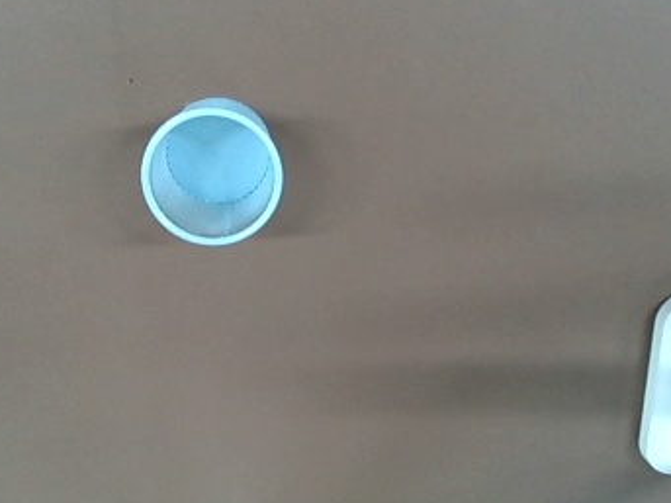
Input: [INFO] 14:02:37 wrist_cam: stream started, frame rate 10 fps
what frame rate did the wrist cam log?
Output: 10 fps
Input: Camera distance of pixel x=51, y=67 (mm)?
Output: 542 mm
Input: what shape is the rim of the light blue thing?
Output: It's round, close to a circle.
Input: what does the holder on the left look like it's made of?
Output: It looks like fine metal mesh with a solid rim.
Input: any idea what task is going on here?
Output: Not clear, nothing is being handled
